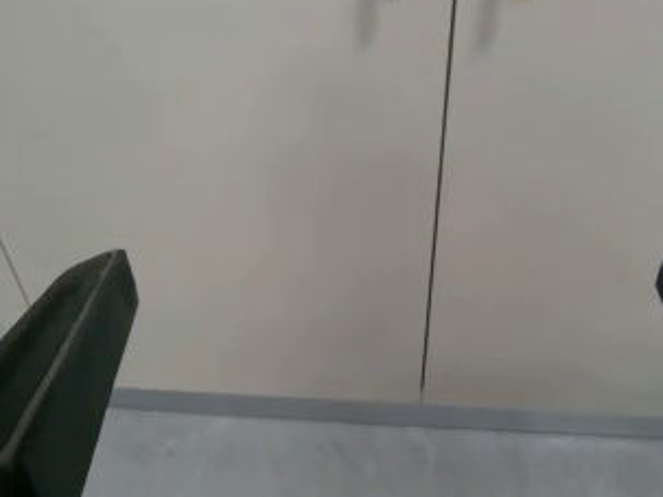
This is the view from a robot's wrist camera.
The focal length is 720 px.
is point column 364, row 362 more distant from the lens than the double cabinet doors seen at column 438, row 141 yep
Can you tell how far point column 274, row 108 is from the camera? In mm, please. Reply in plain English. The depth of point column 274, row 108 is 532 mm.
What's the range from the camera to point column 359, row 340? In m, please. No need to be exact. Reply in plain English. The camera sees point column 359, row 340 at a depth of 0.69 m.
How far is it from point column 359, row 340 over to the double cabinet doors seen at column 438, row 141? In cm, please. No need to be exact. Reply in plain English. The direct distance between point column 359, row 340 and the double cabinet doors seen at column 438, row 141 works out to 23 cm.
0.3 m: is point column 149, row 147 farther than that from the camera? yep
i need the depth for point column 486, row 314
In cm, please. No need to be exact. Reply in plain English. Point column 486, row 314 sits 65 cm from the camera.
